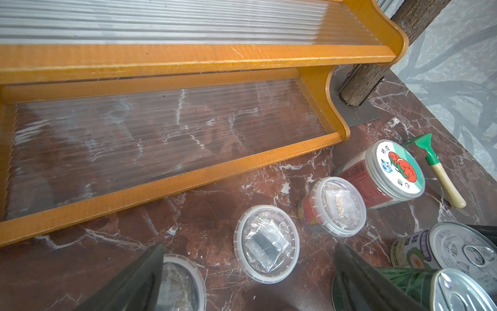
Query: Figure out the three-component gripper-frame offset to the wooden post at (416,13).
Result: 0.270 m to the right / 0.151 m up / 0.279 m forward.
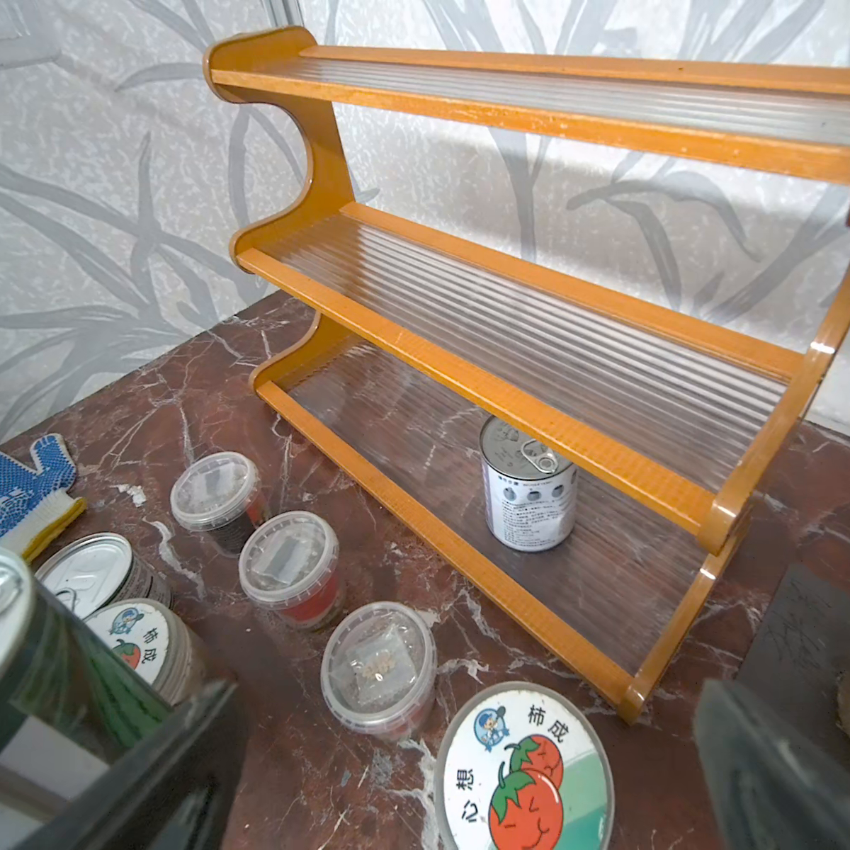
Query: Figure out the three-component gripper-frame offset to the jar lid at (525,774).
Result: 0.025 m to the right / 0.150 m down / 0.072 m forward.
